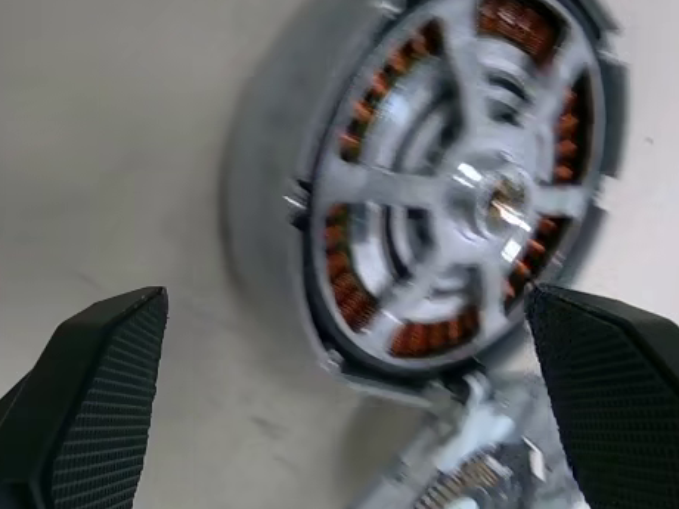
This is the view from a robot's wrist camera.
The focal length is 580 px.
1. Could you estimate how much farther pixel x=508, y=213 is from the camera than pixel x=73, y=257 in millimeters? Digits only.
30
2. camera to pixel x=238, y=15 distance pls
(Unit: millimeters) Digits only.
110
3. Tell me the distance from the viewpoint to pixel x=393, y=466. (Unit: millimeters) Digits only.
137
